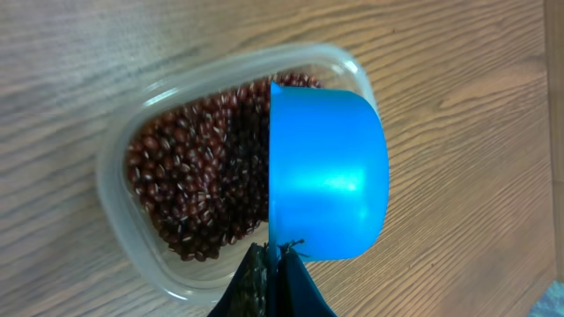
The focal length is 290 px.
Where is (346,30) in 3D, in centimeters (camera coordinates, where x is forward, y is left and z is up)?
(25.4, -6.0, 11.3)

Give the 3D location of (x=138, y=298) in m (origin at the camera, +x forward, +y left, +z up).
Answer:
(0.197, 0.098, -0.099)

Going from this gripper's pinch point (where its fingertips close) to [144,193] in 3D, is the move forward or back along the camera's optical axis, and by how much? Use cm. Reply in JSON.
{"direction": "forward", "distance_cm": 5.1}

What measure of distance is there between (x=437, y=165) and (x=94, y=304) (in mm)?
352

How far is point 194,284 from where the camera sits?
215mm

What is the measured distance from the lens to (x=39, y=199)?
166 mm

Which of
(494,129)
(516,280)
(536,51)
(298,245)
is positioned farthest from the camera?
(516,280)

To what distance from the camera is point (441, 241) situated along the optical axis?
0.35m

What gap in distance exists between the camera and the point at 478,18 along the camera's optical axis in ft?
1.12

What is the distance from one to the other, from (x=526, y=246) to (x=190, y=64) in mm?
576

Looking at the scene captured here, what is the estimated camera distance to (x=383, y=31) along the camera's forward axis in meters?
0.28

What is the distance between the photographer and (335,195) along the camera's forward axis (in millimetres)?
100

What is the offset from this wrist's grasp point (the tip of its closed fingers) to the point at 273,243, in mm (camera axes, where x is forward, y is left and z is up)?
(-7, 2, 8)

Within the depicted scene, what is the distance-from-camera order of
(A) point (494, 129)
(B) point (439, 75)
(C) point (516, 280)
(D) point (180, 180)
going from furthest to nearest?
1. (C) point (516, 280)
2. (A) point (494, 129)
3. (B) point (439, 75)
4. (D) point (180, 180)

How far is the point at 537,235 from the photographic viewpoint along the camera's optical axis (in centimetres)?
47.7

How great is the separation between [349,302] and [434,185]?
0.548ft

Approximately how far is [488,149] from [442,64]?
0.490 ft

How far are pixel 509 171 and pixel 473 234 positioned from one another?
0.12 metres

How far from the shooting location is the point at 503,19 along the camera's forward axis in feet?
1.20

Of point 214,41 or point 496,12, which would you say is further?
point 496,12

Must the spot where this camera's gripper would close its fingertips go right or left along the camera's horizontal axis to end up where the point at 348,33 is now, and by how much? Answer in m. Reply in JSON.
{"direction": "right", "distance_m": 0.062}

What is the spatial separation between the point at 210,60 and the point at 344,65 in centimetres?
9.4

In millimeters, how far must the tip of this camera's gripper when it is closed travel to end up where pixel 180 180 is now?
86

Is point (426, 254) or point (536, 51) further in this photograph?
point (536, 51)

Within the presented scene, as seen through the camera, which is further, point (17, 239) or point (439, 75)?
point (439, 75)

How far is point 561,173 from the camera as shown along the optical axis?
0.47m

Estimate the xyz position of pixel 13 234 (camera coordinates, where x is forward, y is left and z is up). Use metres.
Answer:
(0.163, 0.153, -0.045)
